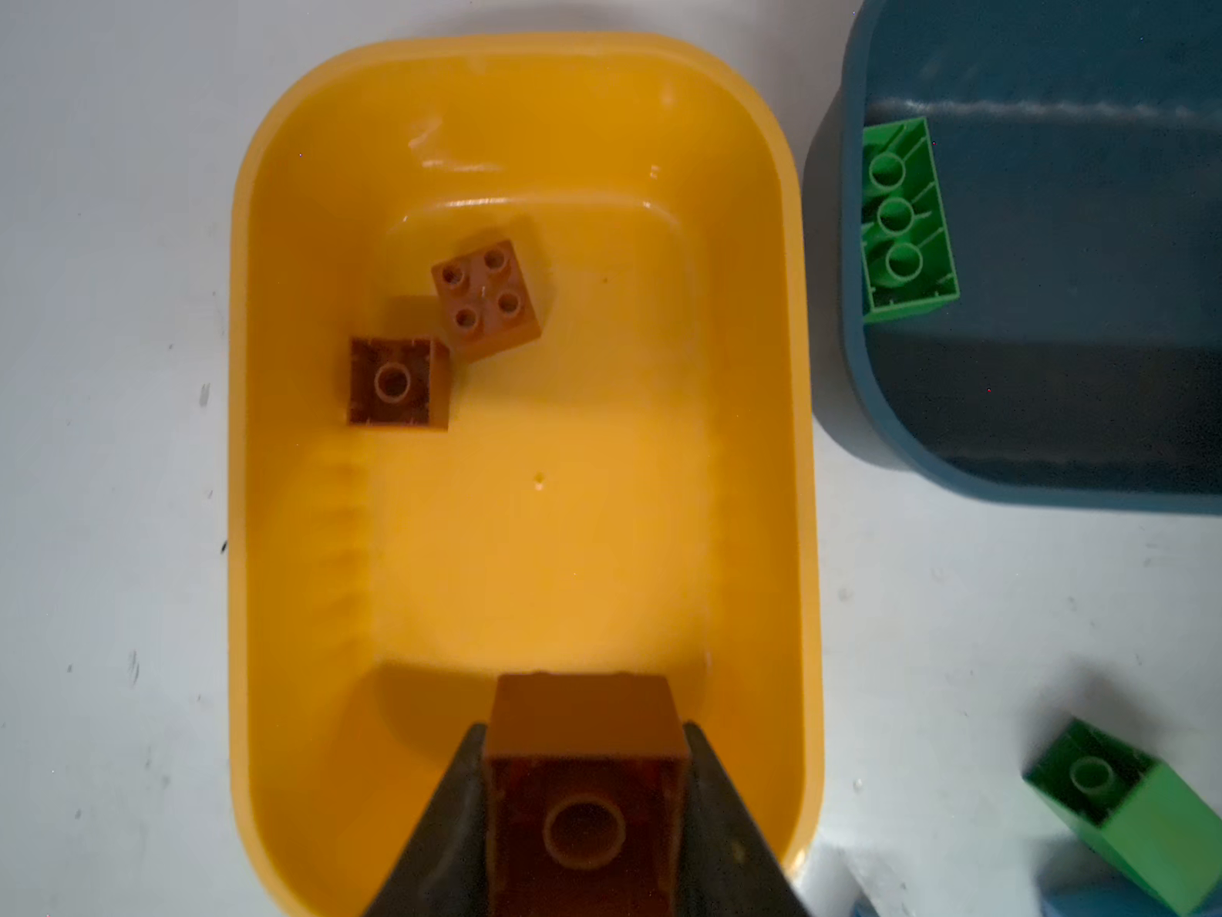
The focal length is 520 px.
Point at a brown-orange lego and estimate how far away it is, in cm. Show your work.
Location: (584, 714)
Endpoints: (487, 799), (684, 799)
Apparent size = 684 - 487 = 197 px
Actual size ≈ 2.9 cm
Distance from the camera = focal length · actual size / apparent size = 520 · 2.9 / 197 = 7.7 cm
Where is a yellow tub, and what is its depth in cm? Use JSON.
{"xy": [239, 402], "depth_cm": 14.8}
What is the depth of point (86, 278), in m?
0.218
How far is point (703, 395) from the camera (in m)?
0.204
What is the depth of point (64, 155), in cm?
22.0
